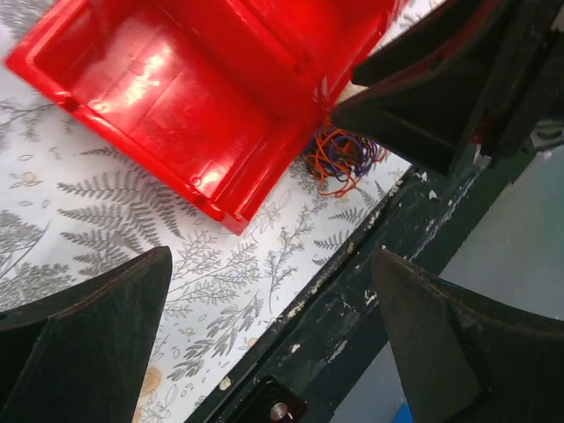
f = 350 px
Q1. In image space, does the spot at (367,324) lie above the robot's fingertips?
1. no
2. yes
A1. 1

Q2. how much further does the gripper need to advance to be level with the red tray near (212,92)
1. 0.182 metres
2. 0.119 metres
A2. 1

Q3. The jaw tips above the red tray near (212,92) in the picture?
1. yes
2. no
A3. 2

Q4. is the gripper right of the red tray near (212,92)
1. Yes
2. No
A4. 1

